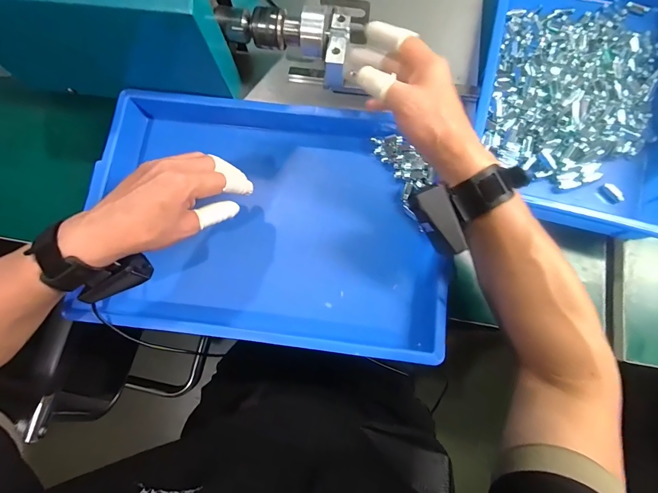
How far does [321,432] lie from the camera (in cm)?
38.3

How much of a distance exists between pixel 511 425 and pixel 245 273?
1.032ft

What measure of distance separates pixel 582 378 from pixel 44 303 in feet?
1.540

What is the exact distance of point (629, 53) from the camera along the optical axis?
0.449 meters

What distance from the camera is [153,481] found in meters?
0.286

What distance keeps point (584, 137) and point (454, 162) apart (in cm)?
22.6

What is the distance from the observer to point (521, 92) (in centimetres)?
42.8

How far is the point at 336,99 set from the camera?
0.455 metres

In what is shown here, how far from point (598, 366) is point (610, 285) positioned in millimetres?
210

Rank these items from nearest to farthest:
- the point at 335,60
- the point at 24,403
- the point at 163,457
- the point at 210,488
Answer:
the point at 210,488
the point at 163,457
the point at 335,60
the point at 24,403

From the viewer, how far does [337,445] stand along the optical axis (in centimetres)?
36.9

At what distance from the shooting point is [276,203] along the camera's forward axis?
442mm

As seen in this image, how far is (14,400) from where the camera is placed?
1.696 ft

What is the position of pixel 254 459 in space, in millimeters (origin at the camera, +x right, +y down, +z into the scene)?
(-70, 201, 325)

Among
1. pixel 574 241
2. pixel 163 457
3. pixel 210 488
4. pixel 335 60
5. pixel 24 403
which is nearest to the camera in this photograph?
pixel 210 488

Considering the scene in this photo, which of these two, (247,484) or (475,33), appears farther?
(475,33)

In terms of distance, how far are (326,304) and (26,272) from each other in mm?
286

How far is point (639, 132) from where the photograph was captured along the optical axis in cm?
43.3

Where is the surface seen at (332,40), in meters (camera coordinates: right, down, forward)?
(0.004, -0.228, 0.381)

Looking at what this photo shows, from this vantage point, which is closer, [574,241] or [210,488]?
[210,488]

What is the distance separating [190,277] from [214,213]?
11.5 cm

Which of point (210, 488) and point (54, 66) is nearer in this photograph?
point (210, 488)

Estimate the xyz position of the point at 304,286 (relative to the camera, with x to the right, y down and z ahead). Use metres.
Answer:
(-0.030, 0.048, 0.420)
